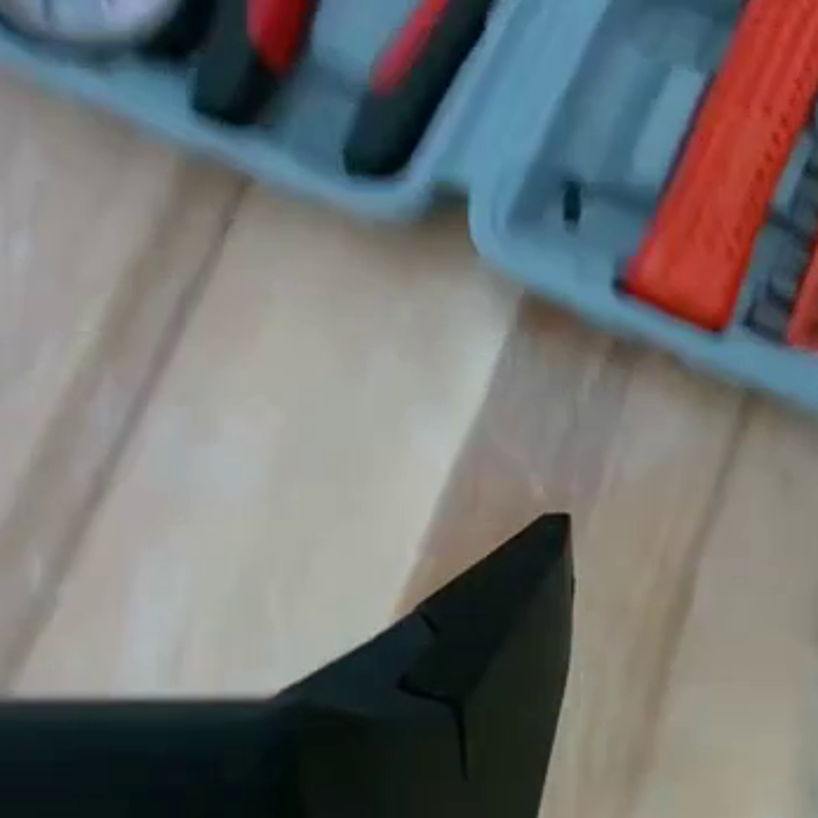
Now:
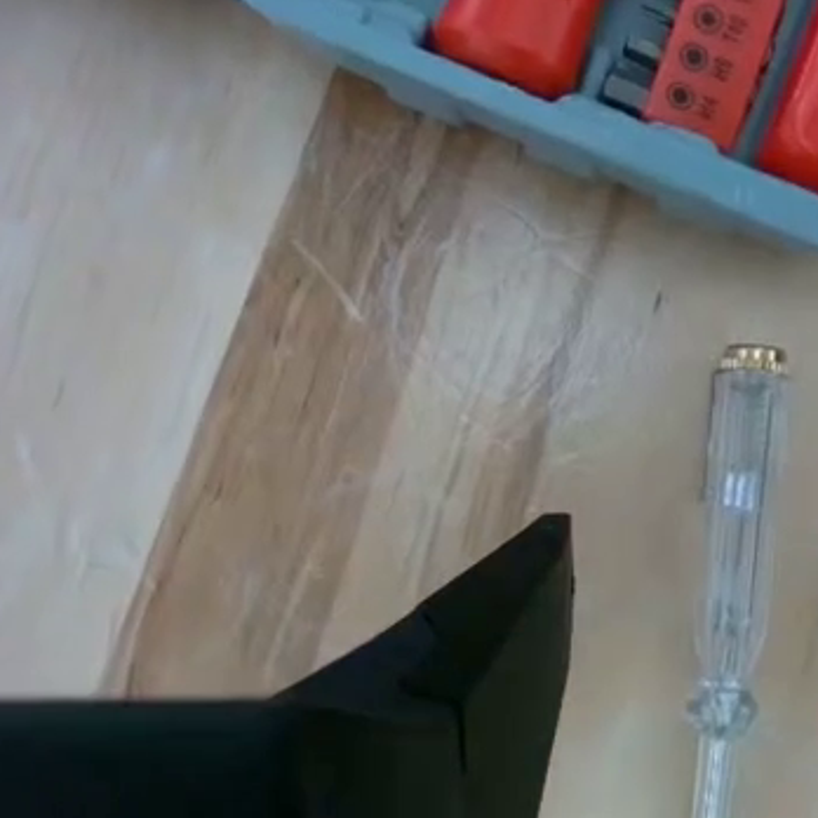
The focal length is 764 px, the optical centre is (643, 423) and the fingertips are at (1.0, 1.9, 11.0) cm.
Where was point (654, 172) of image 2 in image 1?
[794, 393]
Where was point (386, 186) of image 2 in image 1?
[565, 382]
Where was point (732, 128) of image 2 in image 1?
out of view
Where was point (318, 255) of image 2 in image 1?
[509, 441]
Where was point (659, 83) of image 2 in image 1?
[797, 318]
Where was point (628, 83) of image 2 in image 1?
[770, 310]
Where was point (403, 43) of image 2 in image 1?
[603, 292]
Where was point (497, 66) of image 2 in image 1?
[672, 306]
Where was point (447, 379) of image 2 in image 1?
[614, 547]
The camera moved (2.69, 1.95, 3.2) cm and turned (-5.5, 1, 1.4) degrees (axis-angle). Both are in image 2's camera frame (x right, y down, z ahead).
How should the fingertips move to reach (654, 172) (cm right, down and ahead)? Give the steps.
Match in image 1: (794, 393)
Lens distortion: small
Corrected for the turn = (794, 393) rotated by (5.5, -1, -1.4) degrees = (780, 316)
Parallax in y = 316 − 172 = 144 px
Pixels from centre = 316 − 423 = -107 px
Depth = (focal length × move down − pixels from centre × move ahead) / parallax = (764 × 1.95 − (-107) × 3.2) / 144 = (1489.8 − (-342.4)) / 144 = 1832.2 / 144 = 12.7 cm
Right of the camera = (x − centre x) × depth / focal length = (654 − 643) × 12.7 / 764 = 0.2 cm
Down from the camera = (y − centre y) × depth / focal length = (172 − 423) × 12.7 / 764 = -4.2 cm
From the fingertips = (right, down, depth) − fingertips = (0.2, -4.2, 12.7) − (1.0, 1.9, 11.0) = (-0.8, -6.1, 1.7) cm
Between the fingers? no
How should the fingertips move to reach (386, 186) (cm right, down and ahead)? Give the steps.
Match in image 1: (565, 382)
Lens distortion: small
Corrected for the turn = (565, 382) rotated by (5.5, -1, -1.4) degrees = (549, 310)
Parallax in x = 549 − 386 = 163 px
Pixels from centre = 549 − 643 = -94 px
Depth = (focal length × move right − pixels from centre × move ahead) / parallax = (764 × 2.69 − (-94) × 3.2) / 163 = (2055.16 − (-300.8)) / 163 = 2355.96 / 163 = 14.5 cm
Right of the camera = (x − centre x) × depth / focal length = (386 − 643) × 14.5 / 764 = -4.9 cm
Down from the camera = (y − centre y) × depth / focal length = (186 − 423) × 14.5 / 764 = -4.5 cm
From the fingertips = (right, down, depth) − fingertips = (-4.9, -4.5, 14.5) − (1.0, 1.9, 11.0) = (-5.9, -6.4, 3.5) cm
Between the fingers? no
